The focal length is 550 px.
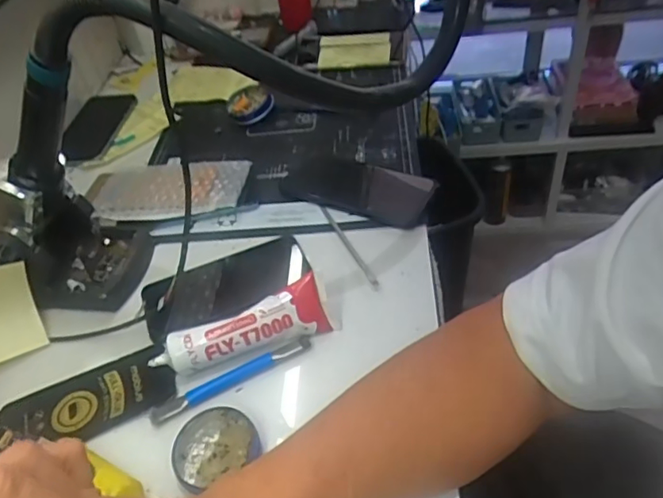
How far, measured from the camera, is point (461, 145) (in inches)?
56.70

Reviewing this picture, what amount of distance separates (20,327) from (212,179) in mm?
246

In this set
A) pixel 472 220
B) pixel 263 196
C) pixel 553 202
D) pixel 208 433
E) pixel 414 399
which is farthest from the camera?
pixel 553 202

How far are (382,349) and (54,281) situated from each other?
0.321 meters

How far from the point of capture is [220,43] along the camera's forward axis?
1.139 ft

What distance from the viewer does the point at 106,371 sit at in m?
0.484

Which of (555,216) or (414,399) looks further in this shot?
(555,216)

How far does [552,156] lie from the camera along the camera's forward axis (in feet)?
5.065

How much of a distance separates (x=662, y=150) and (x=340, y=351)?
1576 millimetres

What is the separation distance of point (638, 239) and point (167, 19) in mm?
311

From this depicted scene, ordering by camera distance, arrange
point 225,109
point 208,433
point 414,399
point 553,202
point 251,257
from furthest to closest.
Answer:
point 553,202, point 225,109, point 251,257, point 208,433, point 414,399

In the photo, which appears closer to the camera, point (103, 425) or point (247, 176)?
point (103, 425)

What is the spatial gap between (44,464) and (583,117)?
5.138 feet

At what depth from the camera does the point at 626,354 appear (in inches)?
12.54

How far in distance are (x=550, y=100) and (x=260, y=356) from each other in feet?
4.389

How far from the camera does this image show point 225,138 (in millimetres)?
768

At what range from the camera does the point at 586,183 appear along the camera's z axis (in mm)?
1569

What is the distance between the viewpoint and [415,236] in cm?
55.4

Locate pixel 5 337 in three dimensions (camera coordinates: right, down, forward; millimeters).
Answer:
(-290, 79, 492)

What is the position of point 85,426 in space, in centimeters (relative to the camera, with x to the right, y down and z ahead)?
(-19.8, 14.3, 44.5)

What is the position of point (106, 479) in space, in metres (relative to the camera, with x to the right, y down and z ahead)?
(-0.152, 0.156, 0.374)

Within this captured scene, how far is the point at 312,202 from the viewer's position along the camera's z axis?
0.603m
